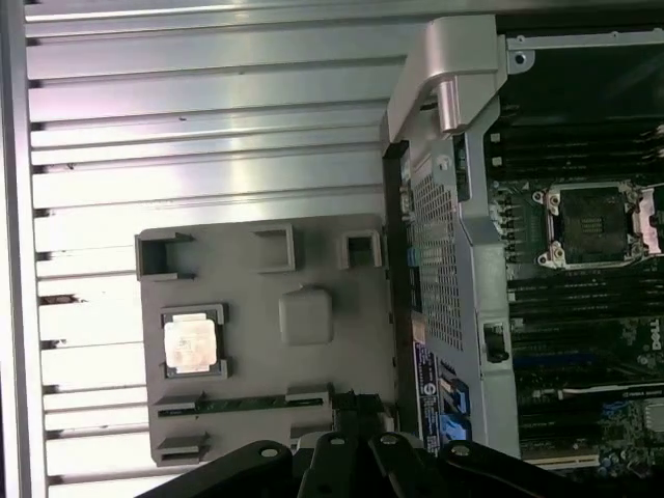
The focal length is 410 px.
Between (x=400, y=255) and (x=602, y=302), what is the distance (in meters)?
0.182

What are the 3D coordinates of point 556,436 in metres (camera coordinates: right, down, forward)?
(0.194, 0.157, 0.350)

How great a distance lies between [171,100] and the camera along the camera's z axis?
0.375m

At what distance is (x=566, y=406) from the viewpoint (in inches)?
13.78

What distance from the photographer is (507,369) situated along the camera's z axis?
0.203 meters

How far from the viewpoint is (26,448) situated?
1.176ft

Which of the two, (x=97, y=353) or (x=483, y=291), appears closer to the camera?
(x=483, y=291)

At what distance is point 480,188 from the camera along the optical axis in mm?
222

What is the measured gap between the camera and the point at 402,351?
1.162 ft

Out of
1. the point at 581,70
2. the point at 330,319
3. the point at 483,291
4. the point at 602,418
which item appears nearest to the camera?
the point at 483,291

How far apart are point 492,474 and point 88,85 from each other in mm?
433

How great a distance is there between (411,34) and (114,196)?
0.312 m

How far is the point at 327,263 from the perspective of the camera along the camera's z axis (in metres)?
0.366

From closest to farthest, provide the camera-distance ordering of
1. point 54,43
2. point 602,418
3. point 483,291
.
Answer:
point 483,291 < point 602,418 < point 54,43

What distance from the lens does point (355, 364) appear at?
363 millimetres

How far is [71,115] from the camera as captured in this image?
37.2 cm

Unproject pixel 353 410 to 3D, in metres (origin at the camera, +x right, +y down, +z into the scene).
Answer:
(0.008, 0.055, 0.144)

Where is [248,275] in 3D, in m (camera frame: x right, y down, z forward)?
(-0.074, 0.019, 0.363)

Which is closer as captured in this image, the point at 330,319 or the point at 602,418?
the point at 330,319

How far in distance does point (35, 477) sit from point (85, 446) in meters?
0.048

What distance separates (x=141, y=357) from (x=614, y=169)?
45.4 cm

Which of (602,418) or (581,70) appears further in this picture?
(602,418)

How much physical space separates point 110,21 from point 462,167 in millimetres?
357
